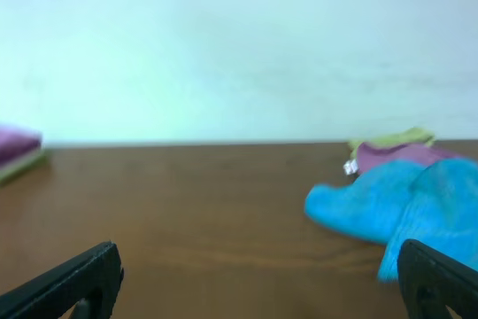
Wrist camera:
Q: Would a 0.14 m advance of the TCP along its approach vector fall short of the blue cloth @ (431, 204)? Return a boolean.
A: True
Q: Side offset from my fingertips to the blue cloth @ (431, 204)?
A: Maybe 0.217 m to the right.
